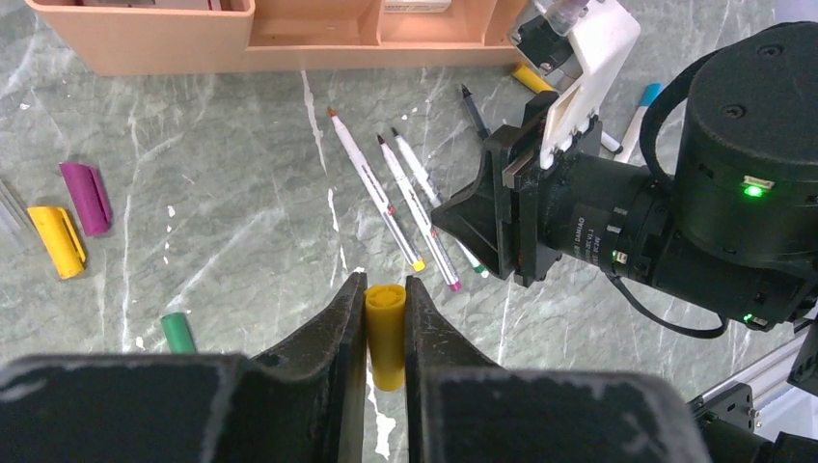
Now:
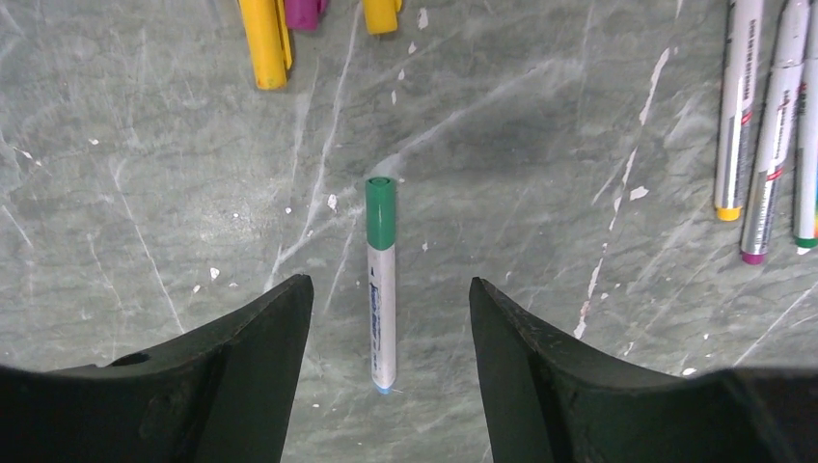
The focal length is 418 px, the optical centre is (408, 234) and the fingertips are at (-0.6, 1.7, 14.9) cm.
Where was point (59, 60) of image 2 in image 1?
out of view
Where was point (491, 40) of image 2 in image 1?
[219, 211]
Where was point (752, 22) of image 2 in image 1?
[363, 166]
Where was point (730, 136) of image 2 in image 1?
[390, 223]
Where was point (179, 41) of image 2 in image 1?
out of view
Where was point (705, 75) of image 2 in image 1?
[360, 196]
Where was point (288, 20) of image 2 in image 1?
[85, 232]
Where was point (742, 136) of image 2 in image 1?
[395, 221]
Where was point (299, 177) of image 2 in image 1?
[108, 332]
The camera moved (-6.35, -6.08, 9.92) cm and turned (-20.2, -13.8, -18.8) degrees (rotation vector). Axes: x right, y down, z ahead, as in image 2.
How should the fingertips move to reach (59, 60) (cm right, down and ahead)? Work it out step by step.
Match in image 1: out of view, so can't triangulate
Estimated depth ≈ 14.9 cm
Right of the camera ≈ -12.6 cm
Down from the camera ≈ -6.3 cm
Offset = (right, down, depth) - fingertips = (-12.6, -6.3, 14.9) - (-0.6, 1.7, 14.9) = (-12.0, -8.0, 0.0) cm
Would closing now pinch that exact spot? no
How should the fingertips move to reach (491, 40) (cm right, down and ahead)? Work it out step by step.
Match in image 1: (219, 211)
Lens distortion: small
Without the rotation = (219, 211) rotated by (20.2, 13.8, 18.8) degrees = (358, 16)
Parallax in x = 358 - 491 = -133 px
Pixels from centre = 358 - 408 = -50 px
Depth = (focal length · move right - pixels from centre · move ahead) / parallax = (418 · (-6.35) - (-50) · 9.92) / (-133) = (-2654.3 - (-496)) / (-133) = -2158.3 / (-133) = 16.2 cm
Right of the camera = (x - centre x) · depth / focal length = (491 - 408) · 16.2 / 418 = 3.2 cm
Down from the camera = (y - centre y) · depth / focal length = (40 - 234) · 16.2 / 418 = -7.5 cm
Offset = (right, down, depth) - fingertips = (3.2, -7.5, 16.2) - (-0.6, 1.7, 14.9) = (3.8, -9.2, 1.3) cm
Would closing now pinch that exact spot? no
